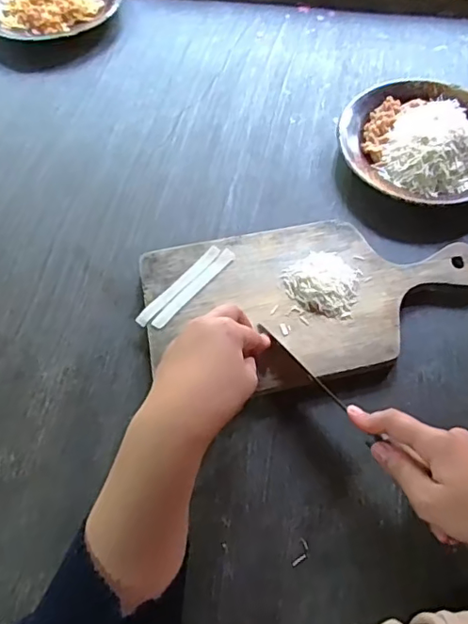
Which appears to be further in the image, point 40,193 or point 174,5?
point 174,5

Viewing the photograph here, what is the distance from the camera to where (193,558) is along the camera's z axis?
40.1 cm

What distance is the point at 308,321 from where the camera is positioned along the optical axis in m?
0.485

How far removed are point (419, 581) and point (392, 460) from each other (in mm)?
89

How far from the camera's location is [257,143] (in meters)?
0.622

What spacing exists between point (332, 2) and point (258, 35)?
0.476 feet

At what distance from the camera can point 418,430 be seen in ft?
1.187

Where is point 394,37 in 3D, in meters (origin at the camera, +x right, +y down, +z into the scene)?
(0.213, -0.366, 0.710)

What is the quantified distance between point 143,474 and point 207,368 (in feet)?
0.250

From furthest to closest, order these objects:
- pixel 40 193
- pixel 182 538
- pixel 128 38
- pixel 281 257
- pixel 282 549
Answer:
pixel 128 38 > pixel 40 193 > pixel 281 257 > pixel 282 549 > pixel 182 538

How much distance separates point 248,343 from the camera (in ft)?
1.383

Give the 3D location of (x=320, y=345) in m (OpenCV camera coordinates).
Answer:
(0.075, 0.029, 0.470)

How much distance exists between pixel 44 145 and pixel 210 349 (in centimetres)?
38.2

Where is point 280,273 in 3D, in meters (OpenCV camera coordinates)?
(0.044, -0.036, 0.509)

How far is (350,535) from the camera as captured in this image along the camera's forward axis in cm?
40.4

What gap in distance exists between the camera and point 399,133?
57.2cm

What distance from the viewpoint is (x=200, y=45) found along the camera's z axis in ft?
2.358

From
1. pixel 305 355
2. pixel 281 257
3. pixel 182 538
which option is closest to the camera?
pixel 182 538

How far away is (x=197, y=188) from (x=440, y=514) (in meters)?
0.400

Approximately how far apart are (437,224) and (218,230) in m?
0.228

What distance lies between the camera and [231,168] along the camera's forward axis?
0.604 m

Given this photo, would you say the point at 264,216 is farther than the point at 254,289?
Yes

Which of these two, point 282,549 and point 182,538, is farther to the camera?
point 282,549
